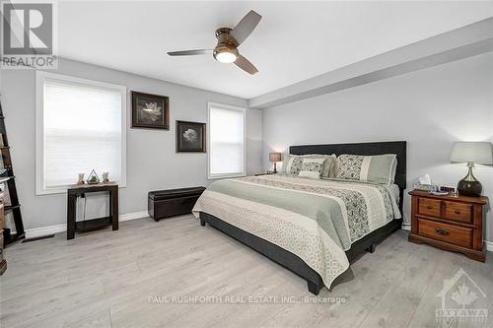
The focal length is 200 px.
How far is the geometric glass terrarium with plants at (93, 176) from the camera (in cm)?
316.7
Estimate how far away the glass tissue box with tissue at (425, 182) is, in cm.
279.7
